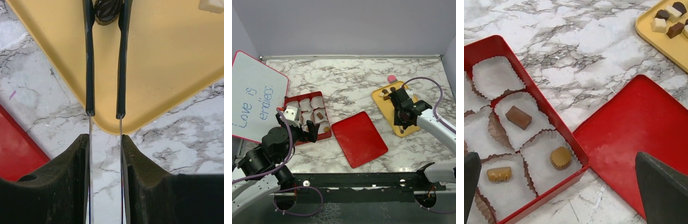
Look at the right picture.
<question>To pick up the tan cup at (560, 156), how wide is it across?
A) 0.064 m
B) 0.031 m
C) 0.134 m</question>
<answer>B)</answer>
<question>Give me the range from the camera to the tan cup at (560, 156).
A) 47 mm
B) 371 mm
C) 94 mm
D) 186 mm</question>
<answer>B)</answer>
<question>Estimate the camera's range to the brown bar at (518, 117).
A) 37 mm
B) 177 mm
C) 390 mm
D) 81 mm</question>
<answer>C)</answer>
